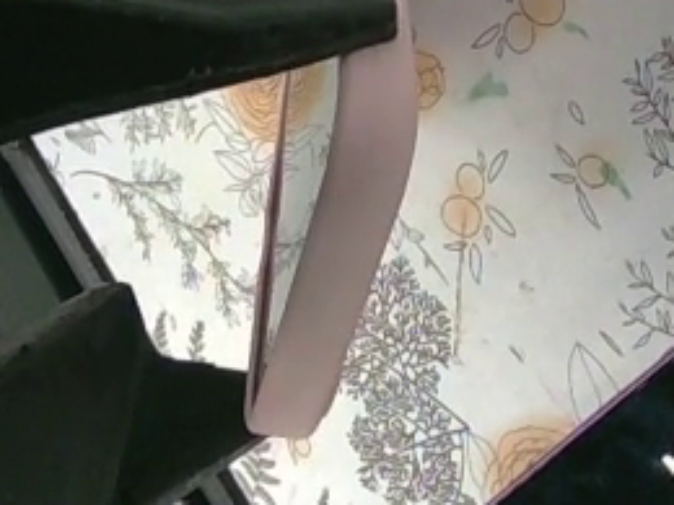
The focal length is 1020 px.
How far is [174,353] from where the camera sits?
367 mm

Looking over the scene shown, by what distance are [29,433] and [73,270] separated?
30.2 centimetres

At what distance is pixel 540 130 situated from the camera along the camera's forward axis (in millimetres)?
250

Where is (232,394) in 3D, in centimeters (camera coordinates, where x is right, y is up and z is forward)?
(-1.9, -2.6, 18.9)

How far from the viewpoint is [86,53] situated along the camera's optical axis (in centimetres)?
10.9

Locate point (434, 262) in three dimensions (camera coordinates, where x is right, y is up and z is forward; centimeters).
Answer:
(2.7, -0.3, 28.1)

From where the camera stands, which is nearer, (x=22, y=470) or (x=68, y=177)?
(x=22, y=470)

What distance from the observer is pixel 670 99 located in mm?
225

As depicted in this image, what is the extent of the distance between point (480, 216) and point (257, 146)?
8.5 cm

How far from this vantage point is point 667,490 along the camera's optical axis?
0.234 metres

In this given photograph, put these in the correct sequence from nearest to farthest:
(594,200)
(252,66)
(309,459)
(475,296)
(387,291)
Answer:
(252,66) < (594,200) < (475,296) < (387,291) < (309,459)

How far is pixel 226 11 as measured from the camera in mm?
126

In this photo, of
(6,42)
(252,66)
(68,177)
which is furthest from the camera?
(68,177)

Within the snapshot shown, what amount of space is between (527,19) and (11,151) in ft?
0.821

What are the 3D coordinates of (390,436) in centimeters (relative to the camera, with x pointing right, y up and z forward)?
(1.6, -5.4, 30.4)

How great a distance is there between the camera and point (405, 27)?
15.3 centimetres

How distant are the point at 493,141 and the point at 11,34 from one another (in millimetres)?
175

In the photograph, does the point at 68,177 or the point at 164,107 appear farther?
the point at 68,177

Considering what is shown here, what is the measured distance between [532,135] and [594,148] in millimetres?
18

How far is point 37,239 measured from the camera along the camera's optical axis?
41.7 cm

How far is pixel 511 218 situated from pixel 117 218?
0.170m

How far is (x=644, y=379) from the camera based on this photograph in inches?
9.13

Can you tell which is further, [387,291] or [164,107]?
[164,107]
